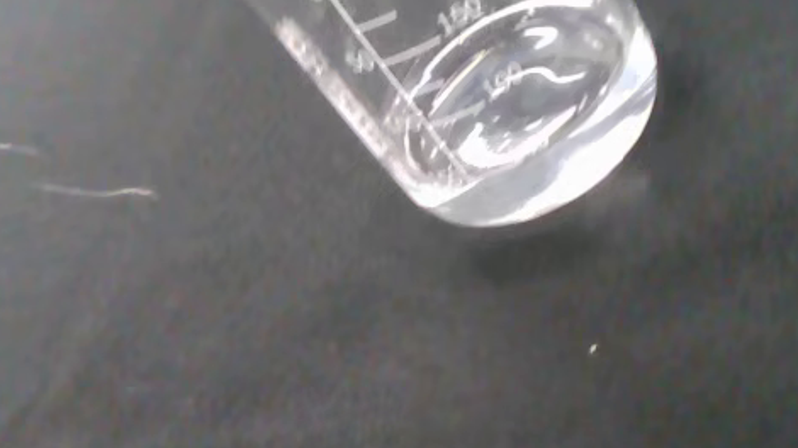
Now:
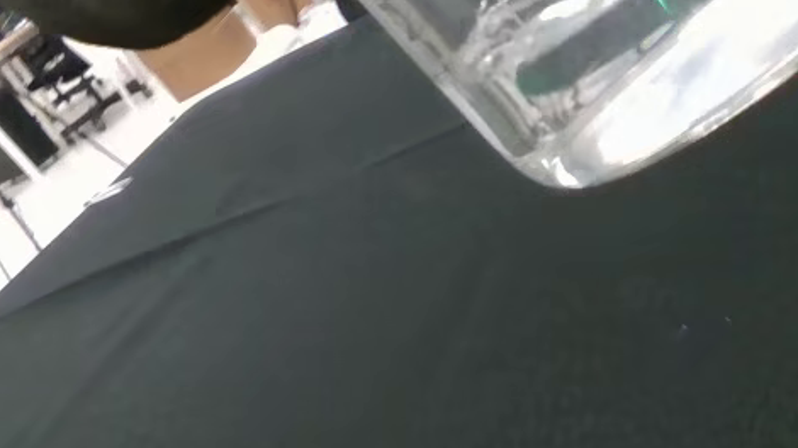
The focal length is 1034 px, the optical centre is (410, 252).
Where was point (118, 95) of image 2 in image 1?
out of view
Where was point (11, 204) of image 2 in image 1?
out of view
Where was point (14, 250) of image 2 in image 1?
out of view
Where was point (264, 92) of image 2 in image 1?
out of view
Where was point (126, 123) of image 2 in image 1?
out of view
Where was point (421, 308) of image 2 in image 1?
out of view
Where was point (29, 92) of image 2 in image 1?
out of view
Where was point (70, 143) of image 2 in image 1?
out of view
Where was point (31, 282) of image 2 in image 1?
out of view
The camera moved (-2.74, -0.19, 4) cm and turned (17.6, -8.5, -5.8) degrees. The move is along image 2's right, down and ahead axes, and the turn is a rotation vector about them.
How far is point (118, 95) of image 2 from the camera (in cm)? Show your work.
Match in image 1: out of view, so can't triangulate
Depth ≈ 524.2 cm
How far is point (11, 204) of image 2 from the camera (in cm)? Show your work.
Match in image 1: out of view, so can't triangulate
Depth ≈ 482.9 cm
